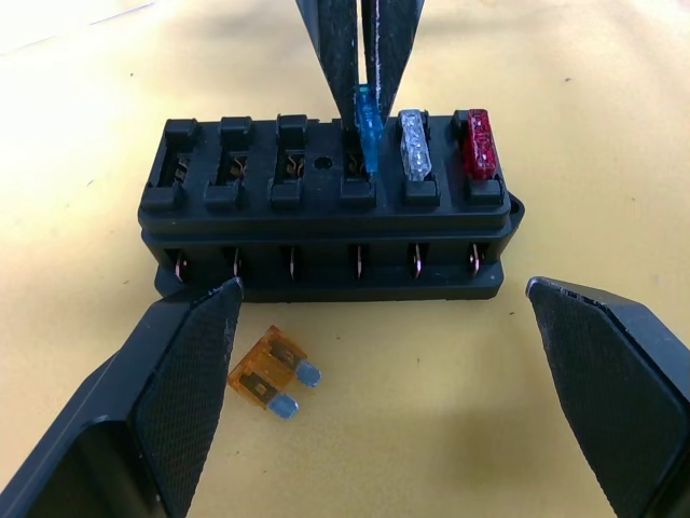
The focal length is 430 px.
Q1. what is distance of the point at column 236, row 403 to the camera
Give it in cm. Roughly is fine. Answer in a sentence.
A1. The point at column 236, row 403 has a depth from the camera of 10 cm.

Q2. What's the distance to the point at column 72, row 423 from the camera position (cm)? Roughly is fine. Answer in a sentence.
A2. Measured from the camera, the point at column 72, row 423 is 6 cm away.

Q3. is the camera less than 20 cm away from the red fuse at column 480, row 146
A3. Yes

Q4. distance from camera to the black fuse box at column 325, row 216 (cm)? Roughly is fine. Answer in a sentence.
A4. From the viewpoint of this photo, the black fuse box at column 325, row 216 is 10 cm away.

Q5. Range to the point at column 208, row 363 (cm)? Roughly is fine. Answer in a sentence.
A5. The distance from the camera to the point at column 208, row 363 is 8 cm.

Q6. Estimate the distance between the camera and the point at column 590, row 28. Give it in cm. Roughly is fine. Answer in a sentence.
A6. The range from the camera to the point at column 590, row 28 is 18 cm.

